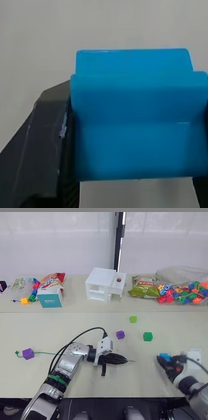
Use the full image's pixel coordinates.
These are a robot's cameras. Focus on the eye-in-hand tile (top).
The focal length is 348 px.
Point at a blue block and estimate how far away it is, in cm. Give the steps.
Location: (140, 110)
Endpoints: (75, 115), (205, 113)
Span in the image = sqrt((205 - 75)^2 + (115 - 113)^2) = 130 px
Actual span: about 2.9 cm
Distance from the camera = focal length * actual span / span in the image = 348 * 2.9 / 130 = 7.8 cm
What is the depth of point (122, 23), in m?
0.15
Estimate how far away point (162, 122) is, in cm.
7.8
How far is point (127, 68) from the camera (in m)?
0.08
